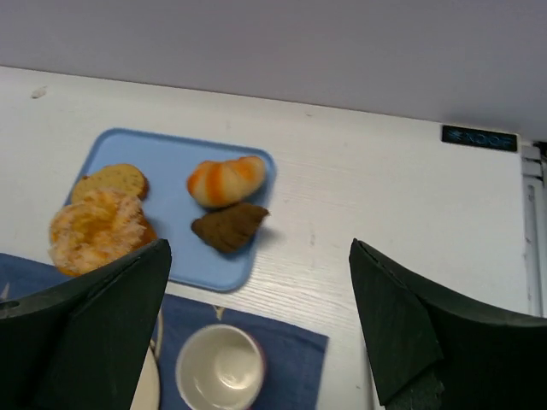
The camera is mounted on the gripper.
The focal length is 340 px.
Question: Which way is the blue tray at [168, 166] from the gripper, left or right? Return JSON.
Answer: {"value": "left"}

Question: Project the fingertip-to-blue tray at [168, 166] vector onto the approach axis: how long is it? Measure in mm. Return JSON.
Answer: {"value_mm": 308}

